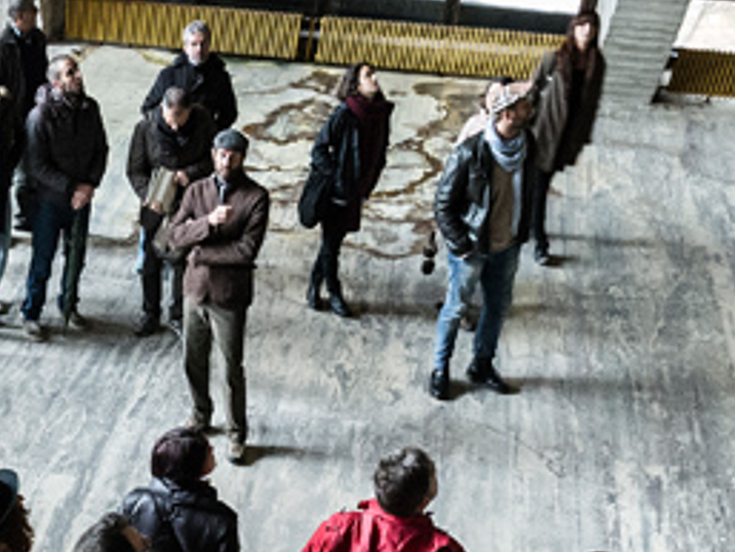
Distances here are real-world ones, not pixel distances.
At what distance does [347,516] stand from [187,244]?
2.11m

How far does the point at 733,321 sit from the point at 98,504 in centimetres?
425

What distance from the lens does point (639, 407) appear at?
7.37 metres

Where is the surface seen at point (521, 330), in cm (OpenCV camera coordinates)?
(76, 30, 794)

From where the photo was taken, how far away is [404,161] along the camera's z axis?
1029 cm

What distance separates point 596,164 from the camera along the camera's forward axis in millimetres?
10659

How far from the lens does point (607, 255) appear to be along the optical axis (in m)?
9.07

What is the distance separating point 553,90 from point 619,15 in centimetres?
366

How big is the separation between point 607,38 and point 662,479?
5.58 meters

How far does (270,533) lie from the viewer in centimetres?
578

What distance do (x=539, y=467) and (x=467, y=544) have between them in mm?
777

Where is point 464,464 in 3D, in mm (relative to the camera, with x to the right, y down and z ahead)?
(380, 870, 6576)

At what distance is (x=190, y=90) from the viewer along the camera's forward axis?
22.7 ft

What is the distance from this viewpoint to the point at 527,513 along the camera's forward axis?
6314mm

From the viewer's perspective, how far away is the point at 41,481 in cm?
576

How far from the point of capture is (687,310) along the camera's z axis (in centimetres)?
855

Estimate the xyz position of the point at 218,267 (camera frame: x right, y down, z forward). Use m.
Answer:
(-0.63, -0.03, 5.61)

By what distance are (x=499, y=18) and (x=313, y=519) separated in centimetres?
796
